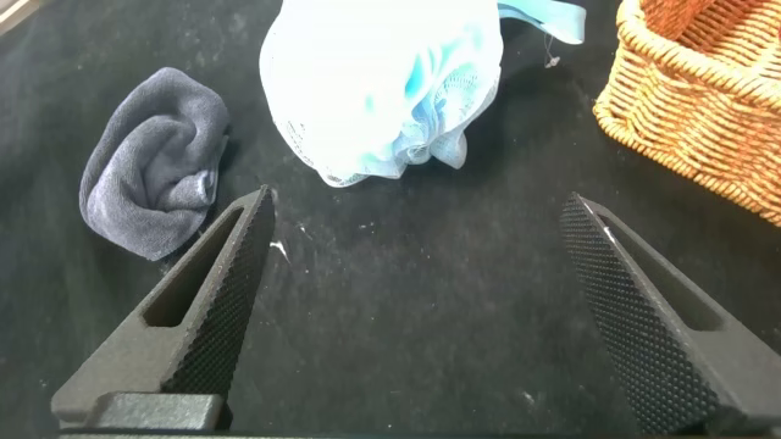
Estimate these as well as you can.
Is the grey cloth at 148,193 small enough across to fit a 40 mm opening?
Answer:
no
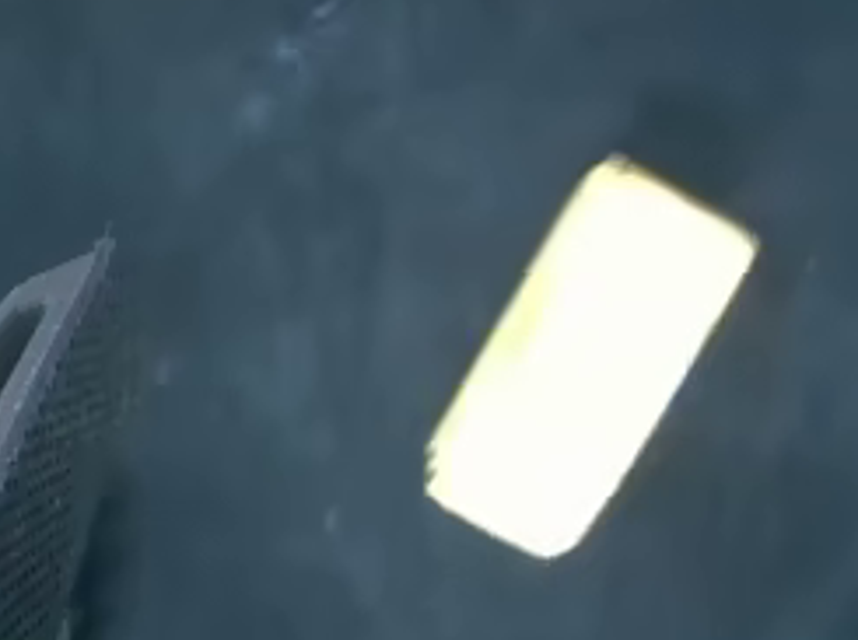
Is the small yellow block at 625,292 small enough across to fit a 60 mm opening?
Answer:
yes
